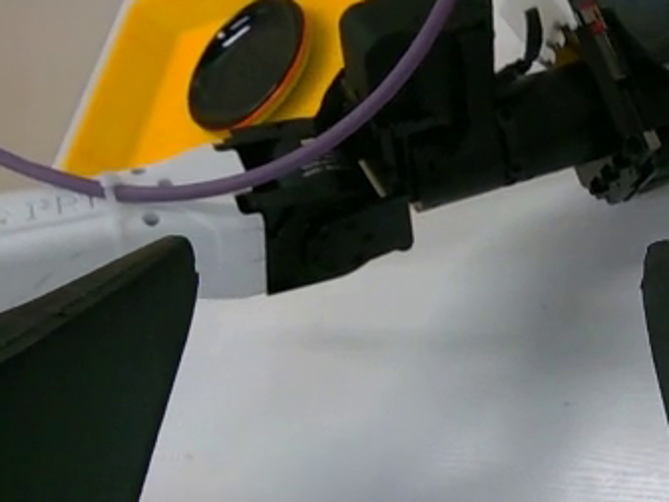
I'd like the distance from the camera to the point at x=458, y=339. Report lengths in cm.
It's roughly 50.9 centimeters from the lens.

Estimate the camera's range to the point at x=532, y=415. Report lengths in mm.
Depth: 456 millimeters.

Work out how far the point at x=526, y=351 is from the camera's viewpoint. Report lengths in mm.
Approximately 474 millimeters.

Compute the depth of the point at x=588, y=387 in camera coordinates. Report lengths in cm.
It's 43.9 centimeters away.

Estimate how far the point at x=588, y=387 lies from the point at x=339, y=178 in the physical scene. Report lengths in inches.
The distance is about 7.6 inches.

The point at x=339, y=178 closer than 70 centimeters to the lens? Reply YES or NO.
YES

